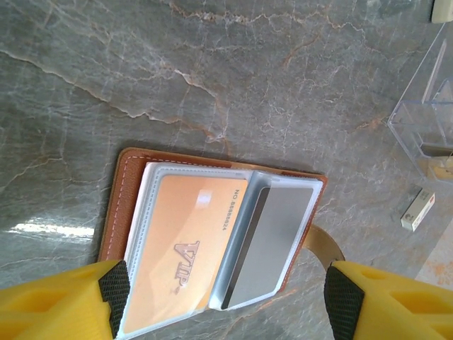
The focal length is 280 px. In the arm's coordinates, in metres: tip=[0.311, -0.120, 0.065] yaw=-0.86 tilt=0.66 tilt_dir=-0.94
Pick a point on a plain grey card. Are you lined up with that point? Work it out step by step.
Plain grey card: at (272, 244)
Spot straight below the gripper: (165, 210)
Gap right in the picture ≈ 0.070 m
Gap up in the picture ≈ -0.060 m
Picture right, in the arm's axes = (cos(yaw), sin(yaw)) = (cos(-0.86), sin(-0.86)) = (0.652, -0.758)
Picture up, in the arm's axes = (-sin(yaw), cos(yaw)) = (0.758, 0.652)
Move = gap right × picture right + gap up × picture up = 0.070 × (0.652, -0.758) + (-0.060) × (0.758, 0.652) = (0.000, -0.092) m
Target = tip + move = (0.311, -0.120) + (0.000, -0.092) = (0.311, -0.212) m
Length of the move = √(0.000² + (-0.092)²) = 0.092 m
Lined up (within 0.02 m)? 0.092 ≥ 0.02, so no
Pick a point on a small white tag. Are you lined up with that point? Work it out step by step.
Small white tag: at (418, 210)
Spot straight below the gripper: (165, 210)
Gap right in the picture ≈ 0.347 m
Gap up in the picture ≈ -0.159 m
Picture right, in the arm's axes = (cos(yaw), sin(yaw)) = (cos(-0.86), sin(-0.86)) = (0.652, -0.758)
Picture up, in the arm's axes = (-sin(yaw), cos(yaw)) = (0.758, 0.652)
Move = gap right × picture right + gap up × picture up = 0.347 × (0.652, -0.758) + (-0.159) × (0.758, 0.652) = (0.106, -0.367) m
Target = tip + move = (0.311, -0.120) + (0.106, -0.367) = (0.417, -0.487) m
Length of the move = √(0.106² + (-0.367)²) = 0.382 m
Lined up (within 0.02 m)? 0.382 ≥ 0.02, so no
